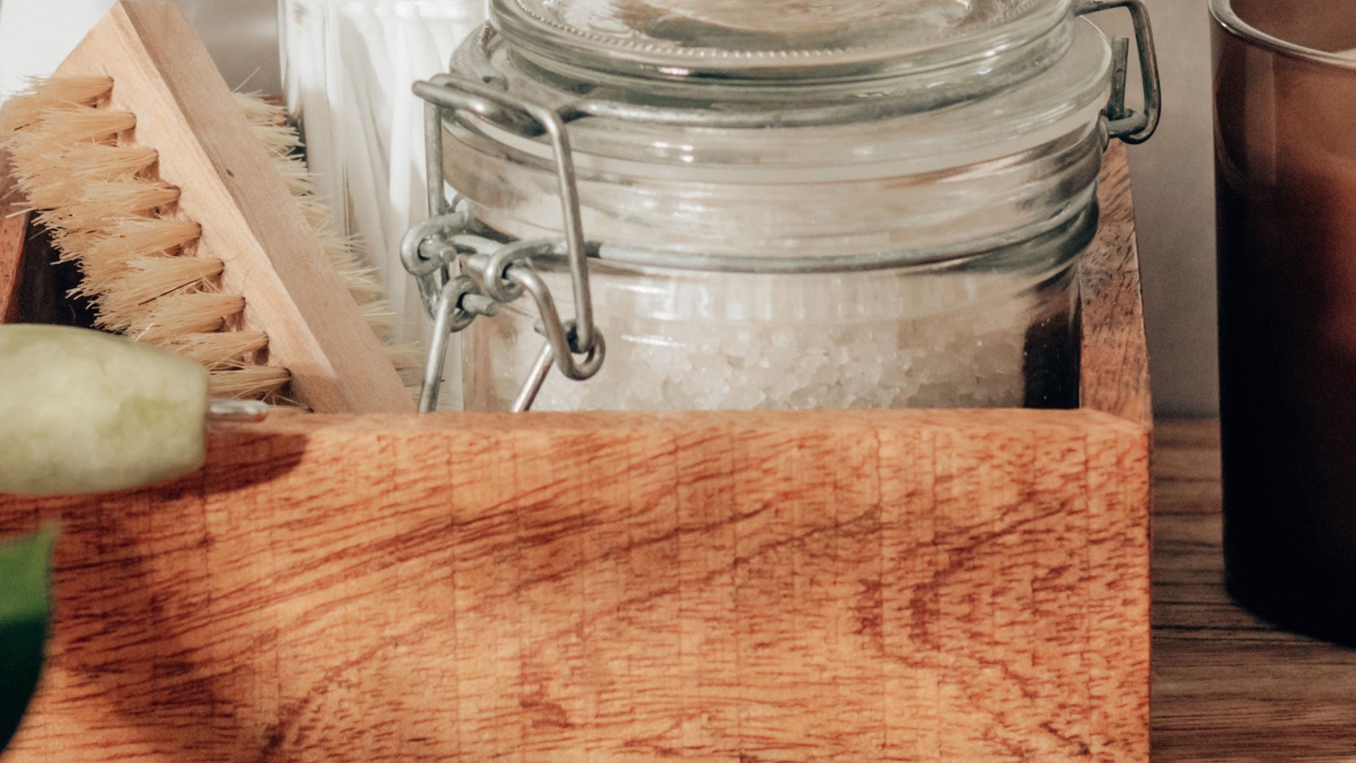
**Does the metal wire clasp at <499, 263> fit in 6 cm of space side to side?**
yes

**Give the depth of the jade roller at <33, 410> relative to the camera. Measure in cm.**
I'd estimate 47.5 cm.

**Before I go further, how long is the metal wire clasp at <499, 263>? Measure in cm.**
It comes to about 4.9 cm.

